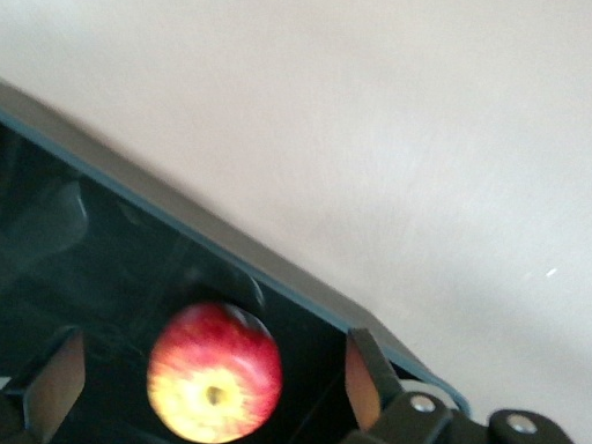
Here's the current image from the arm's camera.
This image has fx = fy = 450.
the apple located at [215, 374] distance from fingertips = 80mm
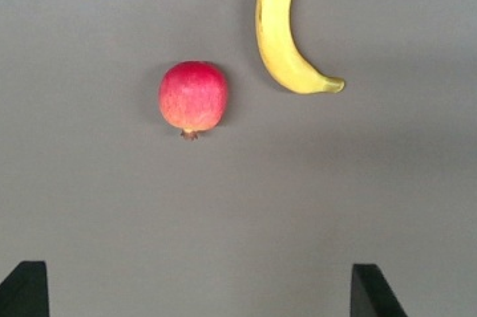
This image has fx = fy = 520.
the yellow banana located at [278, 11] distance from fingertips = 424mm
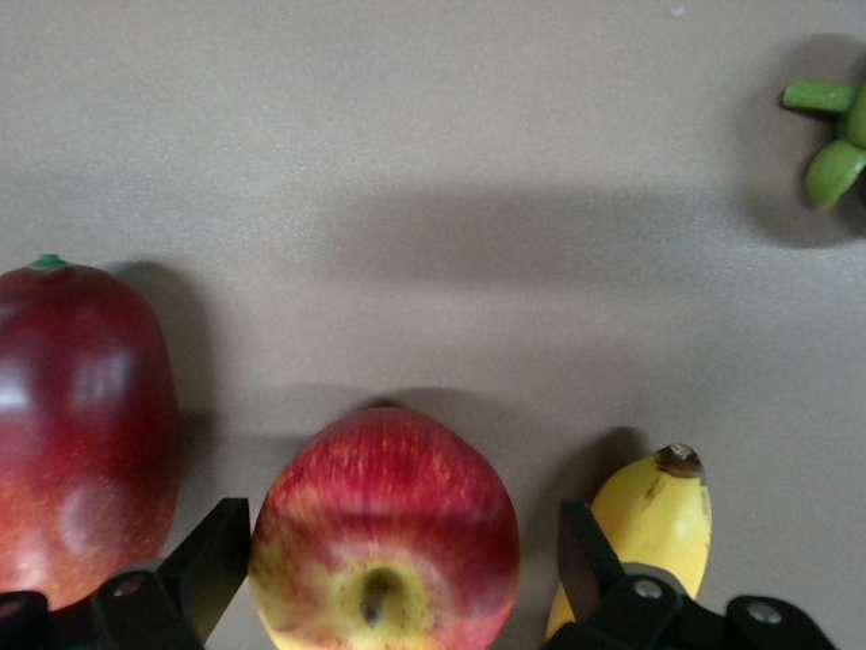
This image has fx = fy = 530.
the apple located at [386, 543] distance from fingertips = 41mm
